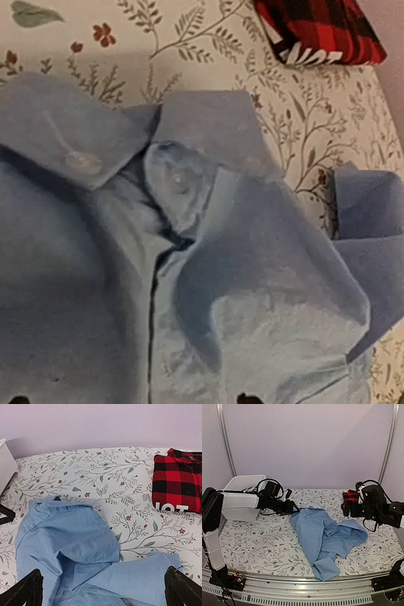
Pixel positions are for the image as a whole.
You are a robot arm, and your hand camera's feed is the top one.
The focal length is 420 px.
Query: How far from the camera would you say the spot at pixel (212, 329) is? Measure in metres. Return JSON.
Result: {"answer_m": 0.156}
Query: Given the spot at pixel (43, 394) and the spot at pixel (305, 304), return the one closer to the camera. Return JSON.
Result: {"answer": "spot at pixel (43, 394)"}
Query: What's the length of the vector from the spot at pixel (305, 304) to the spot at pixel (74, 149)? Measure in metres. Return JSON.
Result: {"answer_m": 0.126}
